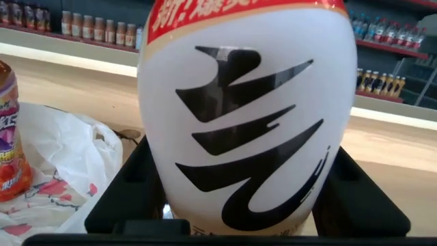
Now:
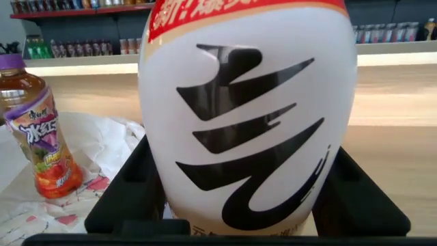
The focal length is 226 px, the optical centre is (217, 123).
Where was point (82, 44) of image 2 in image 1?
[8, 3]
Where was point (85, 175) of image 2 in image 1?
[36, 178]
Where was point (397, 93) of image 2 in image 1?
hidden
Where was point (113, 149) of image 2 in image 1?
[74, 150]
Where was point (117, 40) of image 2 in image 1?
[58, 10]
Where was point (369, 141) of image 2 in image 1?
hidden
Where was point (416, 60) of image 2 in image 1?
[353, 112]
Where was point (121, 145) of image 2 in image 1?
[85, 146]
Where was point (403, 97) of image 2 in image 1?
hidden
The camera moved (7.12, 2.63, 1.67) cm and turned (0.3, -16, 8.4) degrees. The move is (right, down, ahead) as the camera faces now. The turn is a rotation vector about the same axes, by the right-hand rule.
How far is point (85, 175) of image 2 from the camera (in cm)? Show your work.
Match in image 1: (36, 178)
Lens distortion: small
Without the rotation = (36, 178) rotated by (-0.3, 16, -8.4) degrees = (130, 189)
Disparity in x = 130 − 85 = 45 px
Pixels from centre = 130 − 217 = -87 px
Depth = (focal length × move right − pixels from centre × move ahead) / disparity = (226 × 7.12 − (-87) × 1.67) / 45 = (1609.12 − (-145.29)) / 45 = 1754.41 / 45 = 39.0 cm
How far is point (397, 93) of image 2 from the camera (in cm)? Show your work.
Match in image 1: hidden, so can't triangulate
Estimated depth ≈ 45.1 cm
